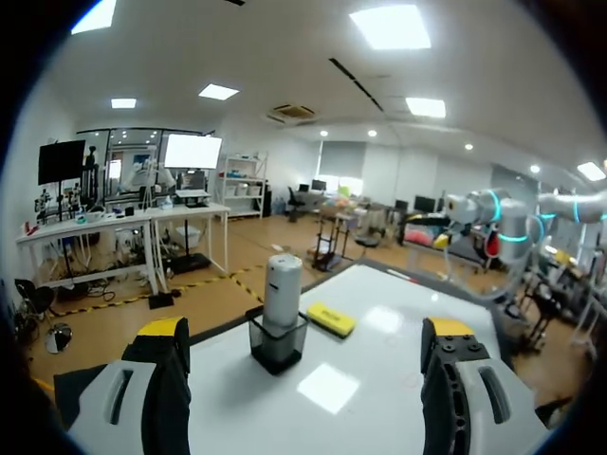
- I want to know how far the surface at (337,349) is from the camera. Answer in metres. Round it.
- 0.4 meters
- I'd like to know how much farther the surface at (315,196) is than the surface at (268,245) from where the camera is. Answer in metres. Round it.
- 2.6 meters
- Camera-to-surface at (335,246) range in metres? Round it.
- 3.1 meters
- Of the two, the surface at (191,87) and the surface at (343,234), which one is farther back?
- The surface at (343,234)
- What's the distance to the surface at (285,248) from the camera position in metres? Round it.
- 3.2 meters
